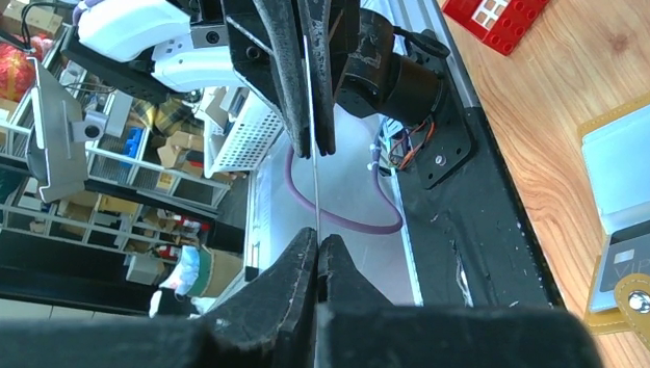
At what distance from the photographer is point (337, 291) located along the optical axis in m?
0.090

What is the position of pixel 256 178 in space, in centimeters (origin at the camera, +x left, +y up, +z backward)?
(15.0, 1.3, -98.6)

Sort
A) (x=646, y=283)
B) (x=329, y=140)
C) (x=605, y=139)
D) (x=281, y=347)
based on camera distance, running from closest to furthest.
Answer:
(x=281, y=347) < (x=329, y=140) < (x=646, y=283) < (x=605, y=139)

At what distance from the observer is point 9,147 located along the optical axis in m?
4.055

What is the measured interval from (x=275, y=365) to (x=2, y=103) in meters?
4.851

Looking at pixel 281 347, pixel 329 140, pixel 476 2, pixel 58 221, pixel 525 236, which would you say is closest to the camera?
pixel 281 347

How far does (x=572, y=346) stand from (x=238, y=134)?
88.4 cm

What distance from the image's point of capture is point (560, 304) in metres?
0.296

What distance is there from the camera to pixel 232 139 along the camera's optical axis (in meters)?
0.889

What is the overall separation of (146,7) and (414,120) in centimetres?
26.6

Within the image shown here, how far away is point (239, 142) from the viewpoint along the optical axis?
909 mm

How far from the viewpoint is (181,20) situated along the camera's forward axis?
1.166 feet

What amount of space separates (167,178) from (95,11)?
4285 millimetres

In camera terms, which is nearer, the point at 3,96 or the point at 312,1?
the point at 312,1

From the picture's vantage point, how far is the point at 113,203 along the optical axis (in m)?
4.627

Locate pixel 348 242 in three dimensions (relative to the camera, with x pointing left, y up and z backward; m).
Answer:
(-0.030, -0.073, -0.554)

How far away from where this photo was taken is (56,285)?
12.894ft

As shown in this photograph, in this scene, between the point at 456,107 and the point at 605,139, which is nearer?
the point at 605,139

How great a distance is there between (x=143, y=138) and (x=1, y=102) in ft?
3.956

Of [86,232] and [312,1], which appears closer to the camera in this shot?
[312,1]

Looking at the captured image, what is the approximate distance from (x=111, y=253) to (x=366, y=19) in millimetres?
4672

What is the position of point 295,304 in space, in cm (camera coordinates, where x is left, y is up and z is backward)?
(0.6, -2.3, -8.7)

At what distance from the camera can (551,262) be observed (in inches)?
12.02
